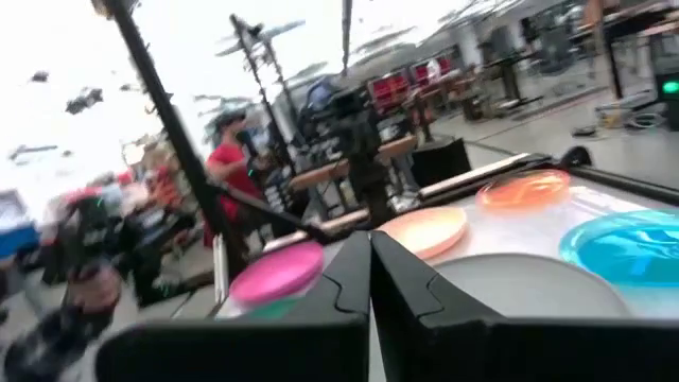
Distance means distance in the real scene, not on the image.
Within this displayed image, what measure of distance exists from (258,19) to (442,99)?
6.999 feet

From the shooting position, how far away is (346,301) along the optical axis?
2.43 inches

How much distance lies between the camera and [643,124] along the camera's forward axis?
8.701 ft

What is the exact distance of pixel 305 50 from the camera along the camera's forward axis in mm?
3523

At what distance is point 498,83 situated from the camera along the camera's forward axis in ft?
12.56

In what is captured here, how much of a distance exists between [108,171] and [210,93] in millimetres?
1150

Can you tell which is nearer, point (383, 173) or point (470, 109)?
point (383, 173)

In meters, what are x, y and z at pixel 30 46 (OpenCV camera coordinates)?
(-2.428, -1.154, 2.687)

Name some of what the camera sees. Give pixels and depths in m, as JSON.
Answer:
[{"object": "peach plate", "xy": [424, 227], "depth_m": 0.661}]

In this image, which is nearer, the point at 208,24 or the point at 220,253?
the point at 220,253

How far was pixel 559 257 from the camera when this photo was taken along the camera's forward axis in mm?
428

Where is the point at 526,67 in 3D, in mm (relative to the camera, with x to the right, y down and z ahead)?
(2095, -1386, 3775)

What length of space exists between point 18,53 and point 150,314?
3.12 metres

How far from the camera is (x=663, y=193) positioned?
45.6 cm

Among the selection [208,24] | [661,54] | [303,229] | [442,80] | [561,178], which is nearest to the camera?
[561,178]

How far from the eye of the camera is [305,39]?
3.50 m

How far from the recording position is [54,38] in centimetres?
275.9

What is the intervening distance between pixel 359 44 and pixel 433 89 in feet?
3.18
